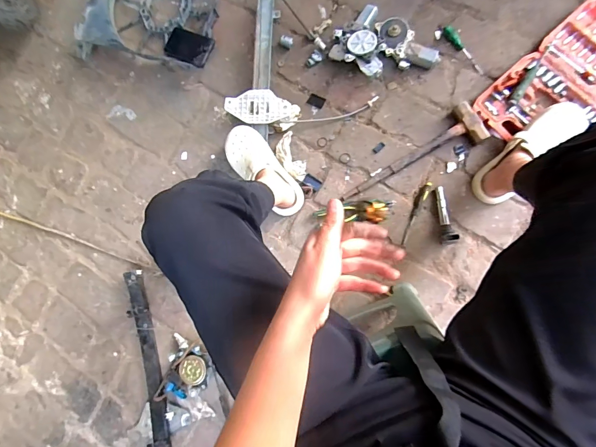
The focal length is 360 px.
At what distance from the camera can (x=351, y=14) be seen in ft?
3.11

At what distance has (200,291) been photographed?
0.45m

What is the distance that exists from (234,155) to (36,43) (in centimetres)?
73.7

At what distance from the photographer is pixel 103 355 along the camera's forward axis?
3.185 ft

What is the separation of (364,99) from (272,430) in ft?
2.67

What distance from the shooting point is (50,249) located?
3.318ft

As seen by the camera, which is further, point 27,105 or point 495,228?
point 27,105

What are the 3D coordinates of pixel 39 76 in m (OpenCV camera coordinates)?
(-0.772, -0.437, 1.047)

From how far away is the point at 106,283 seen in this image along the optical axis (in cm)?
96.9

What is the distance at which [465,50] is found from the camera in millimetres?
900

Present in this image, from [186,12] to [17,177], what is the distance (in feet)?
2.27

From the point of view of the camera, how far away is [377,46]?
0.90 metres

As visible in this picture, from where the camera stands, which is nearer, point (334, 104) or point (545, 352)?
point (545, 352)

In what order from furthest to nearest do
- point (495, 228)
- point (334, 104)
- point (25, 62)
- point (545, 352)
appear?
point (25, 62) > point (334, 104) > point (495, 228) > point (545, 352)

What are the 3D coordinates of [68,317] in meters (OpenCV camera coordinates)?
(-0.659, 0.269, 1.000)

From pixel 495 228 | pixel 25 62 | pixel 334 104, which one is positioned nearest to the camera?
pixel 495 228

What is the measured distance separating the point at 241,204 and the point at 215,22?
2.336 feet

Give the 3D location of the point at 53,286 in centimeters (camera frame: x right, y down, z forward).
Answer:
(-70.8, 18.3, 100.8)

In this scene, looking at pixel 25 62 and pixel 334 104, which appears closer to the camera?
pixel 334 104

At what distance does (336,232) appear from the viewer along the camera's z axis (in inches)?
13.83

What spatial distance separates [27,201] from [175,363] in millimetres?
653

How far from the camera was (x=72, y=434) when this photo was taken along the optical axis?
38.65 inches

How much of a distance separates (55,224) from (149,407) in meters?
0.57
